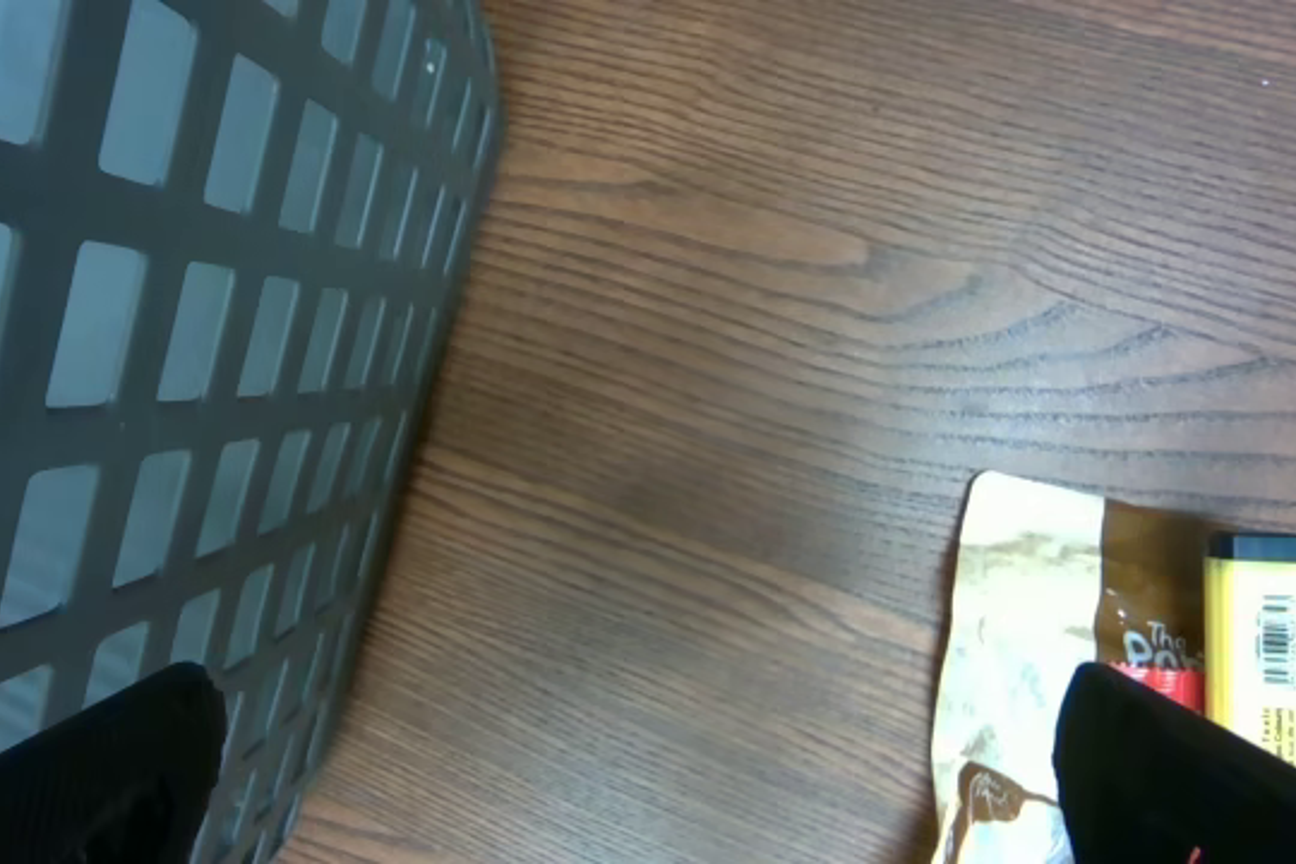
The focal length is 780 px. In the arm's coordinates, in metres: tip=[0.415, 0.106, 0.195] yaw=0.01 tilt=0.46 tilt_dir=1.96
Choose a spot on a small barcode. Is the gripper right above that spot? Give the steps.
Small barcode: at (1278, 613)
Going straight down, the gripper lands at: (721, 508)
Offset right in the picture: about 0.162 m
Offset up in the picture: about -0.021 m
Picture right, in the arm's axes = (cos(yaw), sin(yaw)) = (cos(0.01), sin(0.01)) = (1.000, 0.010)
Picture up, in the arm's axes = (-sin(yaw), cos(yaw)) = (-0.010, 1.000)
Move = offset right * picture right + offset up * picture up = 0.162 * (1.000, 0.010) + (-0.021) * (-0.010, 1.000) = (0.162, -0.019) m
Target = tip + move = (0.415, 0.106) + (0.162, -0.019) = (0.577, 0.087) m
Distance to move = sqrt(0.162^2 + (-0.019)^2) = 0.163 m
Lined up (within 0.02 m)? 0.163 >= 0.02, so no
